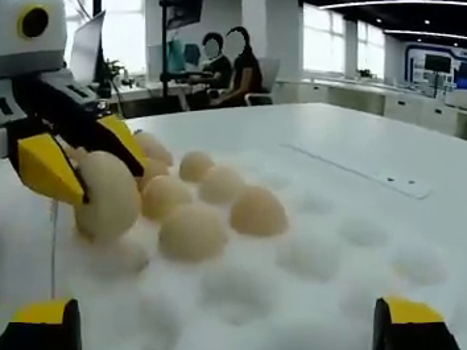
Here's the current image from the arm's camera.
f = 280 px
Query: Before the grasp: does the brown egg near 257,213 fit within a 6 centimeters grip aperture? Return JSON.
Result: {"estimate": true}
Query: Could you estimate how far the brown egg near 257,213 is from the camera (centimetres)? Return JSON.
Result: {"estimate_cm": 19.1}
